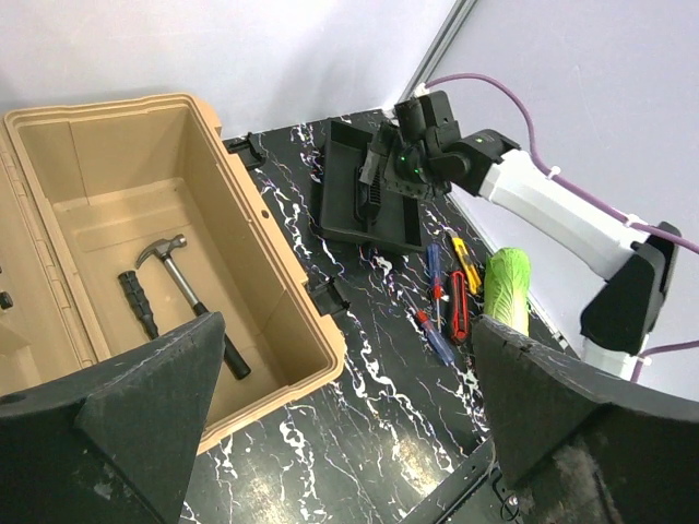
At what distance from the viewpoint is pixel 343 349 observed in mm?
497

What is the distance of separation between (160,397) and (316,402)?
0.560 meters

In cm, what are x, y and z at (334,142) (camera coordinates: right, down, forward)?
(-3.5, -26.5, 91.3)

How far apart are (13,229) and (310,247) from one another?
436mm

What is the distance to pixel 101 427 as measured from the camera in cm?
7.8

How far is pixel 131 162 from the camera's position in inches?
24.76

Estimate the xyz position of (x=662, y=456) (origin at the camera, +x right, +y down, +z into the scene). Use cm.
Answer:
(4.2, 2.5, 5.6)

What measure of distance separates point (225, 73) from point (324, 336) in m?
0.458

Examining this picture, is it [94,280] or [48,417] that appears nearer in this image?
[48,417]

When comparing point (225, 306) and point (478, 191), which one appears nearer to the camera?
point (478, 191)

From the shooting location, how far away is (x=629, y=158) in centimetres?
72.7

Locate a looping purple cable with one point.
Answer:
(478, 76)

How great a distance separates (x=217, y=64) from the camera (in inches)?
25.49

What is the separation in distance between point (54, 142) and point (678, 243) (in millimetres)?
738

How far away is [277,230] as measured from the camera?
1.788 feet

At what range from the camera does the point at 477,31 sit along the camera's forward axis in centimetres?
85.0

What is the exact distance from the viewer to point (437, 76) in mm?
962

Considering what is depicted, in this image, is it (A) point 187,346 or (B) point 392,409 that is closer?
(A) point 187,346
